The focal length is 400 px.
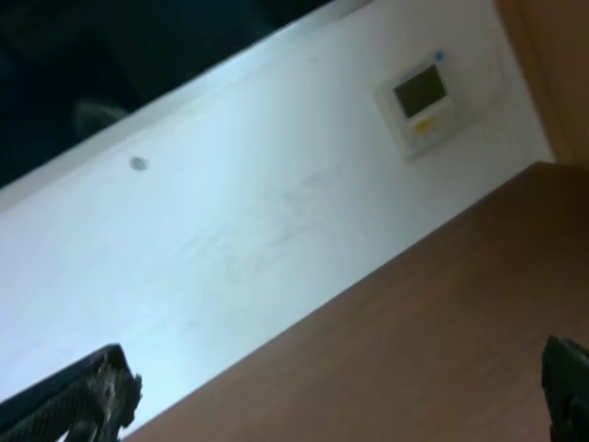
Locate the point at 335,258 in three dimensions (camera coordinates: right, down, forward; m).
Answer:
(0.067, 0.060, 0.639)

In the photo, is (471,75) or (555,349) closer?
(555,349)

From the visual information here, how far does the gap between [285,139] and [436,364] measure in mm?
357

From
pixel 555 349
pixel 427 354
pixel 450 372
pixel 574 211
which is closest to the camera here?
pixel 555 349

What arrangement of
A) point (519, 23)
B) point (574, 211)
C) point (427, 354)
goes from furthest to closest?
point (519, 23) > point (574, 211) > point (427, 354)

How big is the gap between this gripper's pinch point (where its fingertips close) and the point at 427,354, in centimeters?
40.0

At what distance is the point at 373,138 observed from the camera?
609 millimetres

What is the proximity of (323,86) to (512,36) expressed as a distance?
0.332m

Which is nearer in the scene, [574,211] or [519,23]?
[574,211]

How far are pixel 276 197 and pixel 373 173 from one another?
6.21 inches

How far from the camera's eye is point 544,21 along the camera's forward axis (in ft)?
1.856

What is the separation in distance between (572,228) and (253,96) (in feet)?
1.514

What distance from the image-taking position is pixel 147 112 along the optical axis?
1.761 feet

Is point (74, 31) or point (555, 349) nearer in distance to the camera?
point (555, 349)

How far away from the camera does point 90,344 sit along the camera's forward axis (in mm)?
582

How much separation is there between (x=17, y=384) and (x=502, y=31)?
0.896 m

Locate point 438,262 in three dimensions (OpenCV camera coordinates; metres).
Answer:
(0.217, 0.062, 0.587)

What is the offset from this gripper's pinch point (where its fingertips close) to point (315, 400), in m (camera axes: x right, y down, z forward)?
(0.021, 0.182, 0.383)

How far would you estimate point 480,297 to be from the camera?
1.570 feet

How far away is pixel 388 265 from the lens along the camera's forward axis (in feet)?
2.127

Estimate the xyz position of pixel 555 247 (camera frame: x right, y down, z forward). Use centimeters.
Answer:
(33.1, 3.4, 48.2)

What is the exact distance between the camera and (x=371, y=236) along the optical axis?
644 mm

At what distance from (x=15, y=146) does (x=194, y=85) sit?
0.793 ft

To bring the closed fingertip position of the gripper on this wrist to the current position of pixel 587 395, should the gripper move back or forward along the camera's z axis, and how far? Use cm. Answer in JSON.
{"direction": "back", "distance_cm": 2.2}

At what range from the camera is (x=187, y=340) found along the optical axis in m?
0.614

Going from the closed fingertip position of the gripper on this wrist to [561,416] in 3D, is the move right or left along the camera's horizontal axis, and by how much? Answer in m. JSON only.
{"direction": "right", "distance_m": 0.052}

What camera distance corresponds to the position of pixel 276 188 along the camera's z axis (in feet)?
1.946
